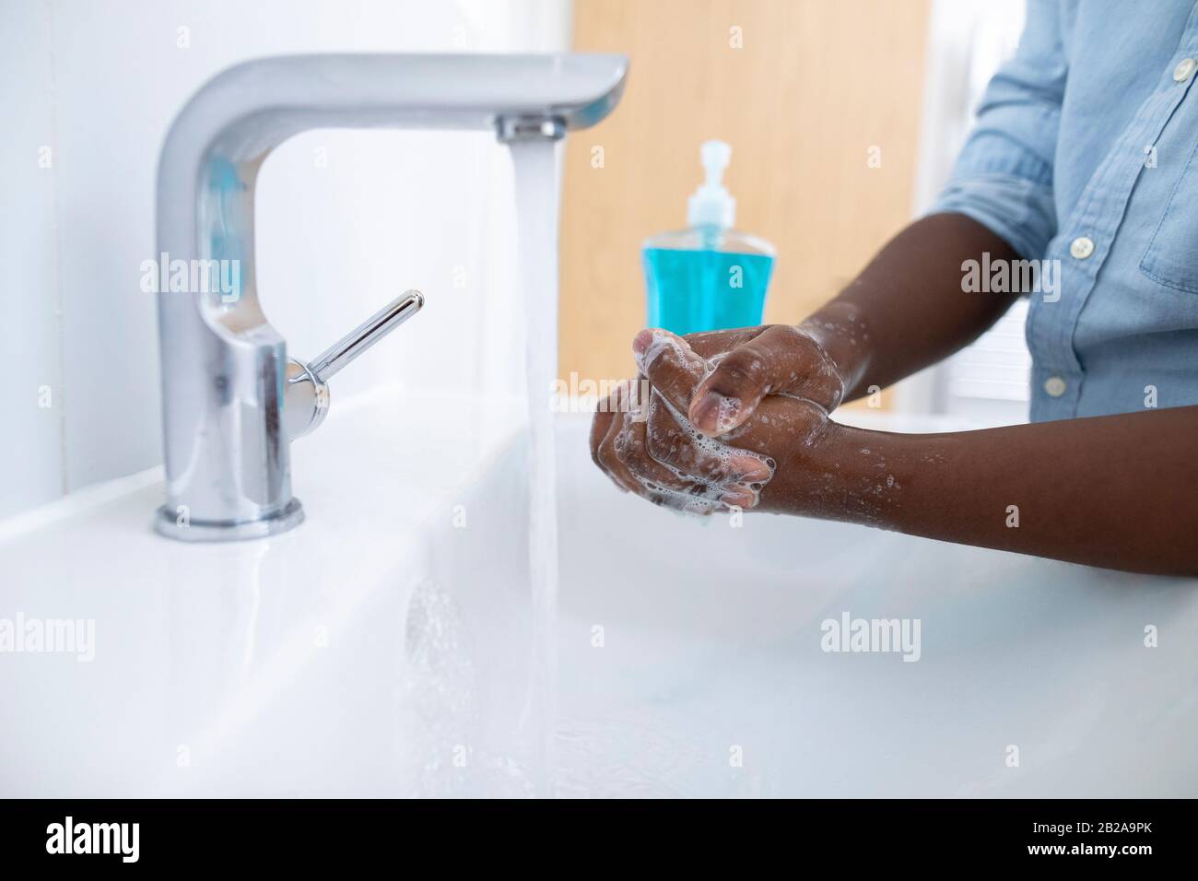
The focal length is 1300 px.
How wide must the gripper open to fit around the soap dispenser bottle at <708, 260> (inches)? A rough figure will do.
3 in
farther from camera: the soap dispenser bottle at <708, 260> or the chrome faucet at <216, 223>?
the soap dispenser bottle
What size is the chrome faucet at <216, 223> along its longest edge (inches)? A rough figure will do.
8 in
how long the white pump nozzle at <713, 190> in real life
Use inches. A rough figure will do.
2 in
